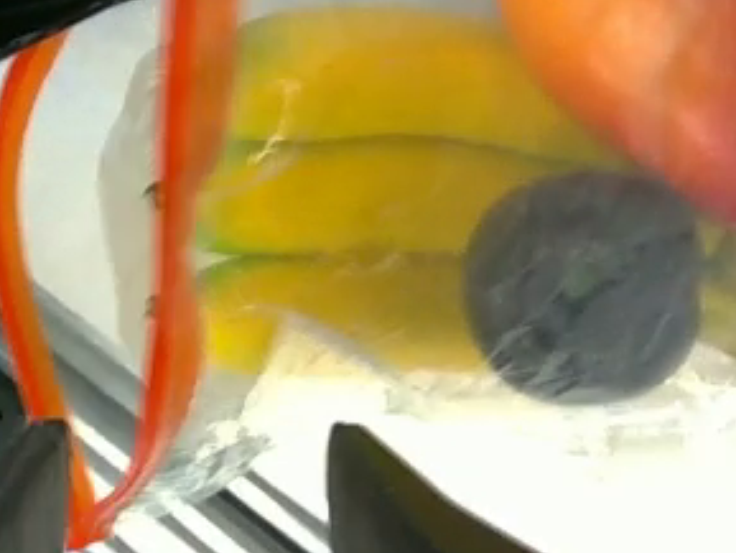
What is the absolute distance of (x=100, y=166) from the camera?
17.75 inches

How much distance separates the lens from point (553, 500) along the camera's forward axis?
0.387 m

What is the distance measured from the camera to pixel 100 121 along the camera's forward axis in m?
0.456

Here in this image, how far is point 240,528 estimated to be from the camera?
1.452 ft

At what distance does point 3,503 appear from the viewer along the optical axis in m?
0.102

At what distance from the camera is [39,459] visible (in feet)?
0.397

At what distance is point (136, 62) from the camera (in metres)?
0.445

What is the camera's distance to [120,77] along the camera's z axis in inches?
17.70
